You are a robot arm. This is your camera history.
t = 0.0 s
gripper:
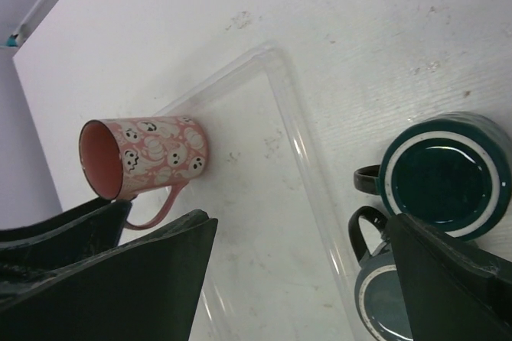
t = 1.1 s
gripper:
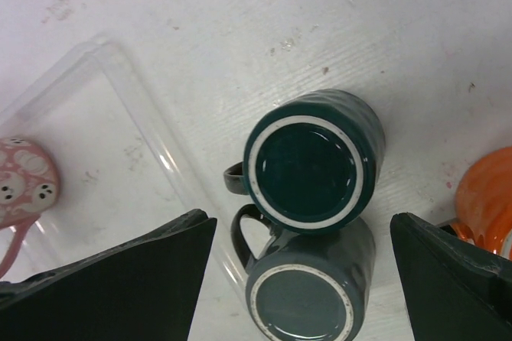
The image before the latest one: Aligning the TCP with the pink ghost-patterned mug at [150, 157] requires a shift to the left.
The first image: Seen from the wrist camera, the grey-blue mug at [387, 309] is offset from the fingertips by 6.2 cm to the right.
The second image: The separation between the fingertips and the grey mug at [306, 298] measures 9.2 cm.
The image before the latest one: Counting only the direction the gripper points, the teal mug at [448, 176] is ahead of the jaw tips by 4.9 cm.
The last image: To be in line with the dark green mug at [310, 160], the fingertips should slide 0.5 cm to the right.
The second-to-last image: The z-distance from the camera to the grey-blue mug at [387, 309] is 24.2 cm.
